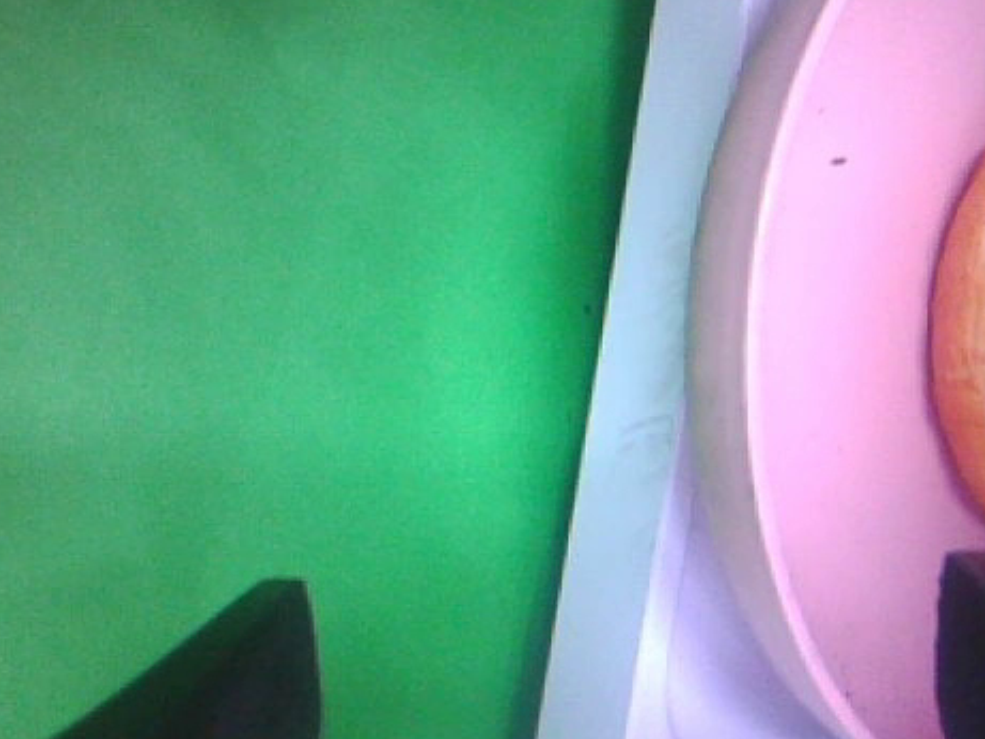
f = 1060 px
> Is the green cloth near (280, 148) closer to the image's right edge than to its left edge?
No.
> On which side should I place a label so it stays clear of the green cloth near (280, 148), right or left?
Right.
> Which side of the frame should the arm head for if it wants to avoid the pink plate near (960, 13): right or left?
Left.
